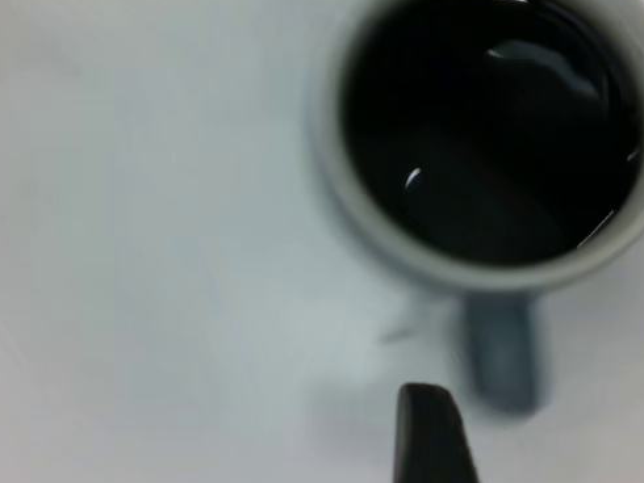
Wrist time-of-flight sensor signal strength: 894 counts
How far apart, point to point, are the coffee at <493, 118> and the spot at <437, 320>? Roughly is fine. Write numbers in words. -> seventy-four millimetres
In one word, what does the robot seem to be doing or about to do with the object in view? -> Grasping
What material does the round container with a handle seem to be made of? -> Probably glazed ceramic
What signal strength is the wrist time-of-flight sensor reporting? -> 894 counts
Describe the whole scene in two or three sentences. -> A blurry, close-up view from above shows a round mug with a pale rim and a grey handle, sitting on a plain white surface. Its inside is very dark with shiny reflections, as if it holds a dark liquid. A black gripper finger reaches in from the bottom edge, near the handle.
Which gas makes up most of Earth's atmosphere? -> Nitrogen makes up most of Earth's atmosphere, at about 78 percent.
